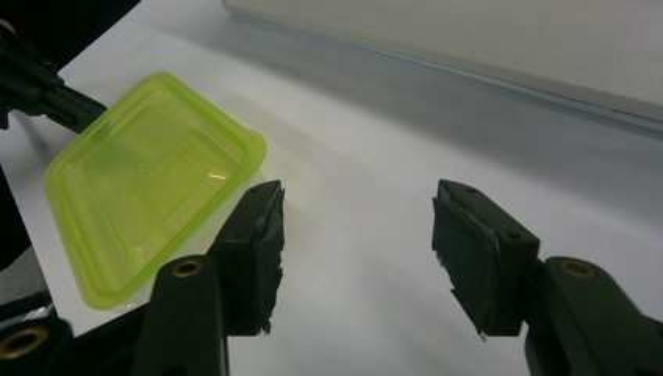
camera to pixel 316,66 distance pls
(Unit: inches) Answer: 10.3
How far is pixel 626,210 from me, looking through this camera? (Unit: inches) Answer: 5.5
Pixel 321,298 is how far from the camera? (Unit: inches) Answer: 6.7
